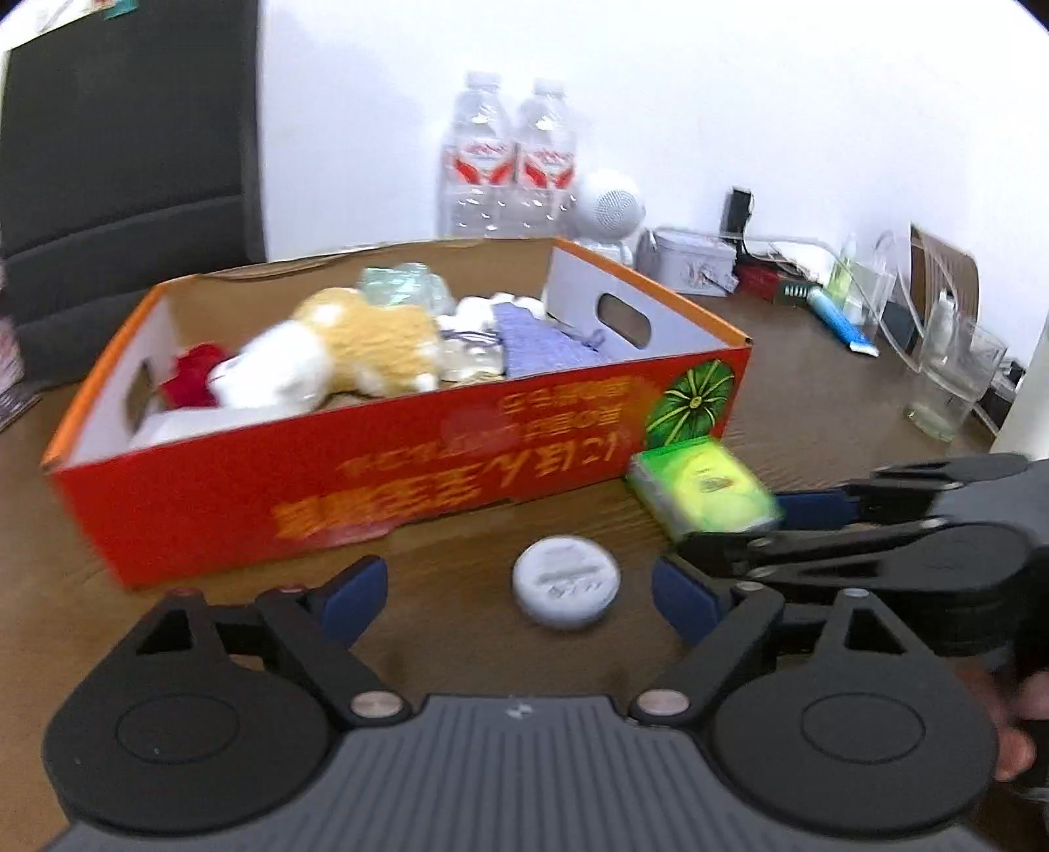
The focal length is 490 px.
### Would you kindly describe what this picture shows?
A dark gripper is over a brown table with a small round white object, a red cardboard box of mixed items and a green and yellow packet, with bottles and other clutter behind.

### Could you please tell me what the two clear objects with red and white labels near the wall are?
They are plastic bottles.

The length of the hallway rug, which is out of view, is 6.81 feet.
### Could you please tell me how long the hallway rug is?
The hallway rug is 6.81 feet long.

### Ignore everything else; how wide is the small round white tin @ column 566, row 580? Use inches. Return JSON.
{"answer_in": 1.6}

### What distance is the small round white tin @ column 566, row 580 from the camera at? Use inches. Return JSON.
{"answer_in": 7.1}

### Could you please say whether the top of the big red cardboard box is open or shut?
Open at the top.

